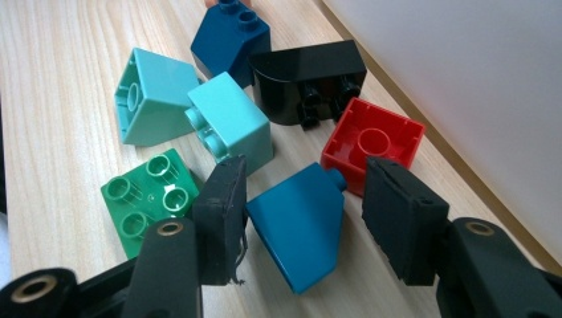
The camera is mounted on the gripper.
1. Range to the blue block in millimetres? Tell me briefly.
89 mm from the camera.
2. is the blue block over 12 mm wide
Yes
